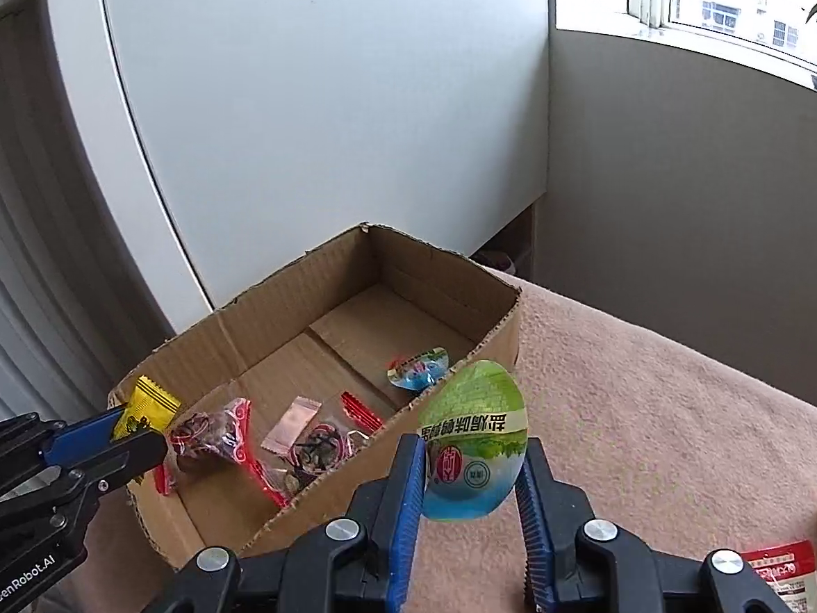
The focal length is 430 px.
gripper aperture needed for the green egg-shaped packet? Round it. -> 3 cm
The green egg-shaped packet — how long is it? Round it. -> 4 cm
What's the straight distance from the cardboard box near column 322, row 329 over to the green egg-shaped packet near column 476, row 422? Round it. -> 26 cm
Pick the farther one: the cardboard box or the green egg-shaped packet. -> the cardboard box
